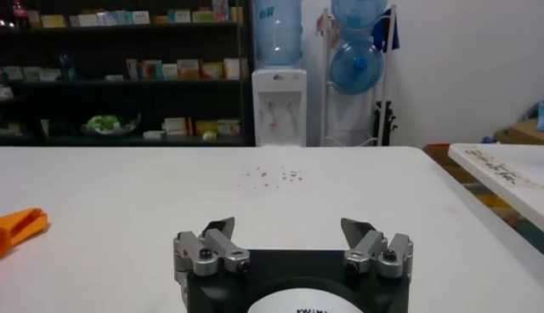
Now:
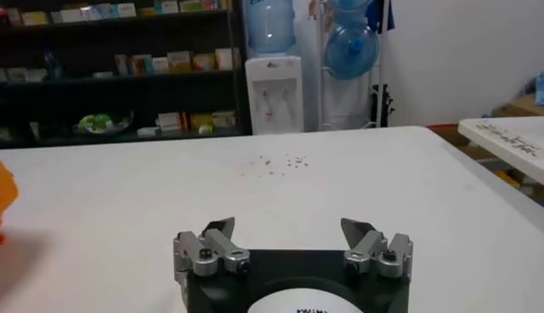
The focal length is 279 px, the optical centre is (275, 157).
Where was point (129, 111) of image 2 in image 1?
[137, 114]
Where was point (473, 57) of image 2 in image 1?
[476, 79]
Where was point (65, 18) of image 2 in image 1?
[83, 22]
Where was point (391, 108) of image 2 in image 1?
[393, 125]
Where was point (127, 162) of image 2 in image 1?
[130, 166]
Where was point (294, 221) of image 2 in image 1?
[282, 233]
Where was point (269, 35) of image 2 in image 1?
[277, 48]
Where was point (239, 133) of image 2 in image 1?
[242, 143]
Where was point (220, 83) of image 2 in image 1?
[227, 92]
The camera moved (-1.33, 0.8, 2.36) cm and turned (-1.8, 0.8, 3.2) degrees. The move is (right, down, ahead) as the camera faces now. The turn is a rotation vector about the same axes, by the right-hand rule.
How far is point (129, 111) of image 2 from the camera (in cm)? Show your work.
Same point in image 1: (137, 114)
Lens distortion: small
With the camera's turn undone = (137, 114) rotated by (1.8, -0.8, -3.2) degrees = (129, 113)
Disparity in y = 113 − 111 = 2 px, too small to triangulate
Depth by eye ≈ 197.5 cm
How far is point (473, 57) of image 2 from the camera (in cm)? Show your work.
Same point in image 1: (476, 79)
Lens distortion: small
With the camera's turn undone = (476, 79) rotated by (1.8, -0.8, -3.2) degrees = (467, 59)
Disparity in x = 467 − 473 = -6 px, too small to triangulate
Depth by eye ≈ 171.5 cm
